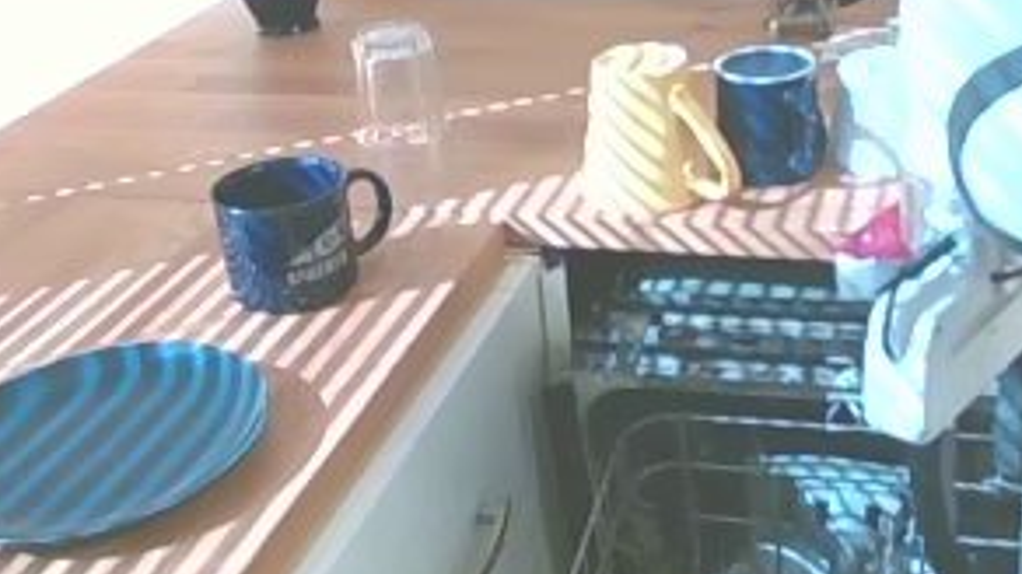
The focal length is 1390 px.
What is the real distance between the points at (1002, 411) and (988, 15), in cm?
28.3
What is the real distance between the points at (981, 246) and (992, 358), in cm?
7.8
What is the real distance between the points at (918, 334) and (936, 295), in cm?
2.5
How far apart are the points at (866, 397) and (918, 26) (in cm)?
19.3
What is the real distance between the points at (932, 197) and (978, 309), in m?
0.069
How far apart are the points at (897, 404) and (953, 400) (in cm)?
4.0
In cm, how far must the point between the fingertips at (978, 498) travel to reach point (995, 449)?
4.2
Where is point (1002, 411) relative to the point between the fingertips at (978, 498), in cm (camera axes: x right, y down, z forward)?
1.9, -4.9, 1.6
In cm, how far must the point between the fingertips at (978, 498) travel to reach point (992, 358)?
11.4
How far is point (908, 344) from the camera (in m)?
0.699
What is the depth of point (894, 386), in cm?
70.8
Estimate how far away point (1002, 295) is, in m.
0.760
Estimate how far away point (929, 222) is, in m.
0.728
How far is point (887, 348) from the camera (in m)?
0.698
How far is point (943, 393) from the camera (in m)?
0.720
